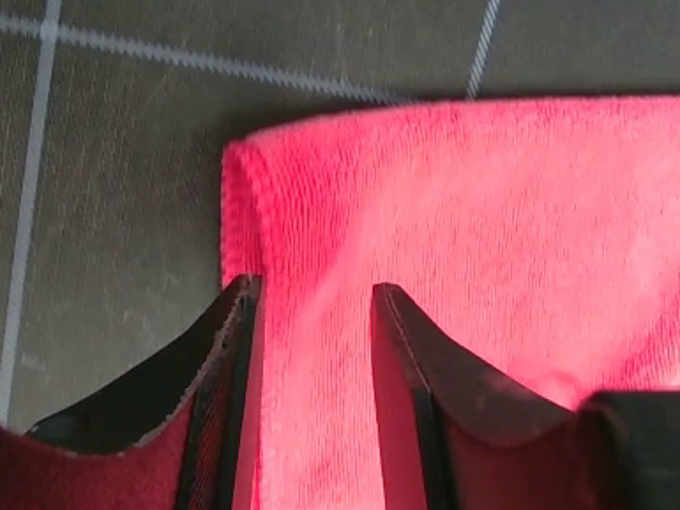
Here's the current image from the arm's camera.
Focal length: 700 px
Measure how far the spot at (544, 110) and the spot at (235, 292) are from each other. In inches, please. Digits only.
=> 4.1
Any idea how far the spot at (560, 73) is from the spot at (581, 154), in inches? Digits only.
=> 0.9
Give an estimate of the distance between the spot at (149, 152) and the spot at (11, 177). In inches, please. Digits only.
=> 1.2
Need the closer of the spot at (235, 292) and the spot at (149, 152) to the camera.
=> spot at (235, 292)
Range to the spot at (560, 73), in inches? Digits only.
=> 7.4
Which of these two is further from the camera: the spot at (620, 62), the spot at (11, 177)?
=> spot at (620, 62)
